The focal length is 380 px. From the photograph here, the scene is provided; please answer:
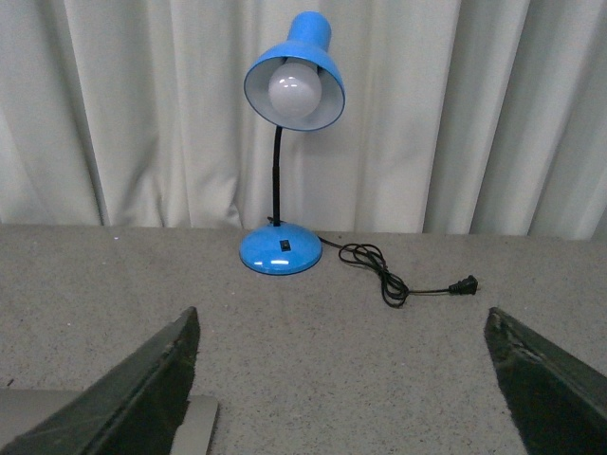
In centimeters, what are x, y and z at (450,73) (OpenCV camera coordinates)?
(22.6, -24.6, 58.1)

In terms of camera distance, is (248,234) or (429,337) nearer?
(429,337)

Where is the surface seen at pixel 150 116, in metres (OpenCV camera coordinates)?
(-0.261, -0.197, 0.636)

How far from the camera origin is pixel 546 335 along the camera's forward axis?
477 mm

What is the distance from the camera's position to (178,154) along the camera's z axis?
0.66m

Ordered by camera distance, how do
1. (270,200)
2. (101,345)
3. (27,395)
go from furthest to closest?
(270,200)
(101,345)
(27,395)

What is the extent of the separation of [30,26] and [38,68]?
57 mm

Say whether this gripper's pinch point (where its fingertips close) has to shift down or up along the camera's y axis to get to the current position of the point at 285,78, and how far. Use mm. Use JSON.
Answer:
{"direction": "up", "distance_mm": 184}

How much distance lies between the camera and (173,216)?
0.71 meters

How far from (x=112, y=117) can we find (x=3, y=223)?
34.5 cm

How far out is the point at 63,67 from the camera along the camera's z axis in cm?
58.4

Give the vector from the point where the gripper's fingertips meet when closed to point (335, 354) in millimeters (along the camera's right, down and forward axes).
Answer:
(29, 122, 348)

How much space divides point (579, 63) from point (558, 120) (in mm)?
85

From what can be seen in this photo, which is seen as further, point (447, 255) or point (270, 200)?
point (270, 200)

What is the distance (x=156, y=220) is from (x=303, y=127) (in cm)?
39.6

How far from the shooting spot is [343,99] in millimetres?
399

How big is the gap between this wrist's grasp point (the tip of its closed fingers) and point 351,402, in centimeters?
33.3

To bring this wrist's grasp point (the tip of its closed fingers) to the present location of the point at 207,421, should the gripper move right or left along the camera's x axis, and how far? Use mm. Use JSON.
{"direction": "left", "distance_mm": 101}

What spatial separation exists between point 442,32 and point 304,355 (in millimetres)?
472

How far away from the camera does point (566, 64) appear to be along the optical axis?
55.1cm

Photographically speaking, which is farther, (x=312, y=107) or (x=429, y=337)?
(x=429, y=337)

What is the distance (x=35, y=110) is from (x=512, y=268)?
80.0 cm

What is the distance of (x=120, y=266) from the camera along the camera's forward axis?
604mm

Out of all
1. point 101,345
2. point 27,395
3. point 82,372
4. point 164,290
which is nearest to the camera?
point 27,395

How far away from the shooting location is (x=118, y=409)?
0.06 m

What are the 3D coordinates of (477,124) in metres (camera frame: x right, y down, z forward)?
(0.276, -0.172, 0.598)

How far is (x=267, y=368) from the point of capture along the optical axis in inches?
16.94
